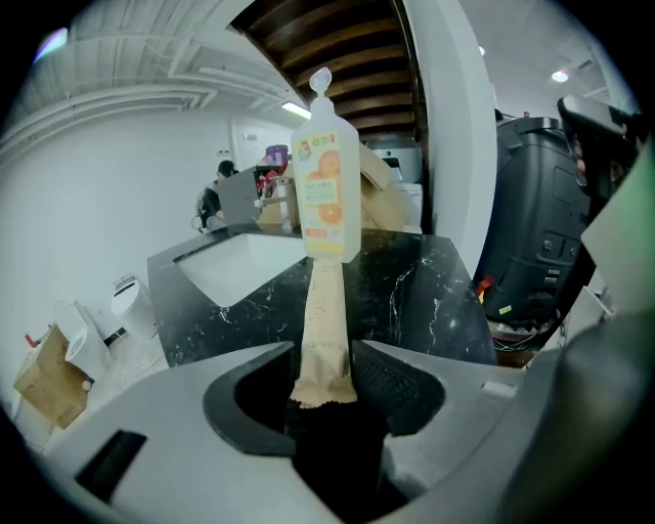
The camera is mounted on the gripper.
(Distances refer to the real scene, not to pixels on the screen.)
The direct distance between the spot at (351, 254) and the spot at (434, 296) works out to 14.8 cm.
From the lens, the spot at (449, 149) is about 64.8 cm away.
From the viewpoint of this photo, the spot at (433, 325) is 13.5 cm away.
